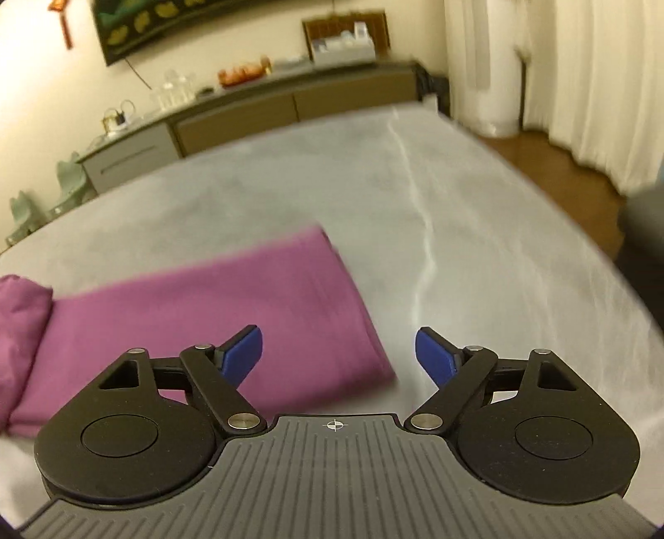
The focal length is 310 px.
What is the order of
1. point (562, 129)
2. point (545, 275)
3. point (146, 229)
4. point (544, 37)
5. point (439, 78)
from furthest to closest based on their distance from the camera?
point (439, 78) > point (562, 129) > point (544, 37) > point (146, 229) > point (545, 275)

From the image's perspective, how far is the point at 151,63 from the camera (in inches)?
47.90

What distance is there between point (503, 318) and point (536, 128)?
184.4cm

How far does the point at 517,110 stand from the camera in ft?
4.467

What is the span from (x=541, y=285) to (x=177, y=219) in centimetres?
43.6

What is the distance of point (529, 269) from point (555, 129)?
1.628 meters

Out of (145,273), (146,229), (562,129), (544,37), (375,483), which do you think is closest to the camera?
(375,483)

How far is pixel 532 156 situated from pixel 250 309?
5.385 ft

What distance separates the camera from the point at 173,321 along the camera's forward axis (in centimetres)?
24.4

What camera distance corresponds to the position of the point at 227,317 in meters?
0.239

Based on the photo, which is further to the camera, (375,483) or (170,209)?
(170,209)

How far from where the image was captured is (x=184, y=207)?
406 mm

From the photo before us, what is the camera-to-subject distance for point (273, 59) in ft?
4.574

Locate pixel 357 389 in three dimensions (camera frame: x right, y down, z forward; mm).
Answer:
(10, 79, 182)

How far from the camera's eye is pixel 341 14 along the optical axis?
127.2 cm

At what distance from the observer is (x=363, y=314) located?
0.723 ft

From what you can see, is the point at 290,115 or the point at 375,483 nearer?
the point at 375,483

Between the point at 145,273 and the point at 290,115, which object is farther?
the point at 290,115

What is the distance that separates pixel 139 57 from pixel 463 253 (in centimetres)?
194.7

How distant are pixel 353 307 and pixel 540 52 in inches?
68.77

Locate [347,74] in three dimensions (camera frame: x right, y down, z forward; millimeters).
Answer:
(31, -870, 1215)

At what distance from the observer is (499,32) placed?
3.411ft

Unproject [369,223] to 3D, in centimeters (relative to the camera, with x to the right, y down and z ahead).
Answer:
(2.9, -3.9, 29.9)
